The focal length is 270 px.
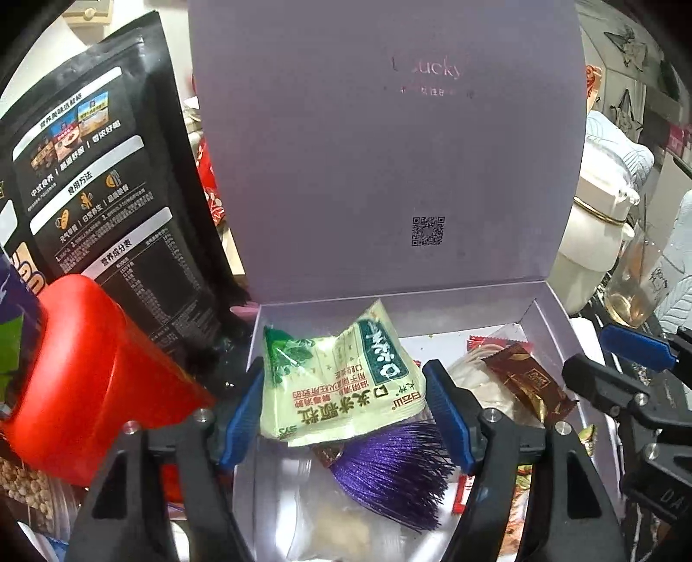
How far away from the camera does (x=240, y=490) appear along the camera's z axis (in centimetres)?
11.0

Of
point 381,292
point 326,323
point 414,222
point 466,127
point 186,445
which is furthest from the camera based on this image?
point 326,323

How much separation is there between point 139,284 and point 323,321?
0.119 m

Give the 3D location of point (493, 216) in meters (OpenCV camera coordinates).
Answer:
(0.073, -0.037, 0.111)

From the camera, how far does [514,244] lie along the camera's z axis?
121 mm

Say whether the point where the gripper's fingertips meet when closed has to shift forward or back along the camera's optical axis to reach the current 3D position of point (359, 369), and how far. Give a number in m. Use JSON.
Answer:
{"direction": "back", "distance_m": 0.027}

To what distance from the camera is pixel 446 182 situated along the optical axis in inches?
4.02

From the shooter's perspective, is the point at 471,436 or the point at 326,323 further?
the point at 326,323

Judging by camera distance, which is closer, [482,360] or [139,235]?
[139,235]

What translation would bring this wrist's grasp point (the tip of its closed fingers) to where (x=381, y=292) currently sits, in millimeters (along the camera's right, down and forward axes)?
(20, -35, 12)

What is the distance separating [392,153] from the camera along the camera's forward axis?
95mm

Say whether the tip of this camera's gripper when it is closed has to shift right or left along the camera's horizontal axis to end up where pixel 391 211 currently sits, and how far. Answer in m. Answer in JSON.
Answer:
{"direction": "right", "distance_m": 0.021}

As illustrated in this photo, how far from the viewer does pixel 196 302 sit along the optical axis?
6.70 inches

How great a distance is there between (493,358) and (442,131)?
151mm

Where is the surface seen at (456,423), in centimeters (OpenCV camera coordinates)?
(3.4, 4.0, 6.8)

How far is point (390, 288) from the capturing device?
0.463 feet

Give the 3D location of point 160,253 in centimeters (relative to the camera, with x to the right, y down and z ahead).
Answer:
(-11.3, -2.4, 13.4)

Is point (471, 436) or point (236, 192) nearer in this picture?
point (471, 436)

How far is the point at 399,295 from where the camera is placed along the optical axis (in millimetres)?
144

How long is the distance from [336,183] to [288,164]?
22 millimetres

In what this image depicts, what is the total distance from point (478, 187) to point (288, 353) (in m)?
0.109

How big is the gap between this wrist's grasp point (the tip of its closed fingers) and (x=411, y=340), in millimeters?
79

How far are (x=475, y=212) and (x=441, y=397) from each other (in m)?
0.084

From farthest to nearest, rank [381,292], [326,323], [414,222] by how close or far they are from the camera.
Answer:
1. [326,323]
2. [381,292]
3. [414,222]

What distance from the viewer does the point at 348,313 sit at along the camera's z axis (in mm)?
155

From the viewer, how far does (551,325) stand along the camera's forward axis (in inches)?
5.58

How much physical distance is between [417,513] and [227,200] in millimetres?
177
